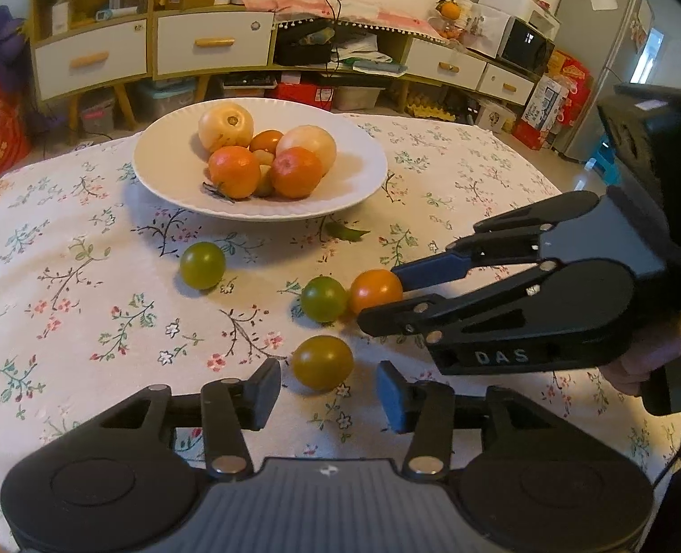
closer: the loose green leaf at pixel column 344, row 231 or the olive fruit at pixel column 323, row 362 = olive fruit
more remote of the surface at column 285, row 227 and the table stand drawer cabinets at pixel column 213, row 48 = table stand drawer cabinets at pixel column 213, row 48
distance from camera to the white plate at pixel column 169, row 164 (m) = 0.228
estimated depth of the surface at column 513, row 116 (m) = 1.536
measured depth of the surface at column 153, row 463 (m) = 0.051
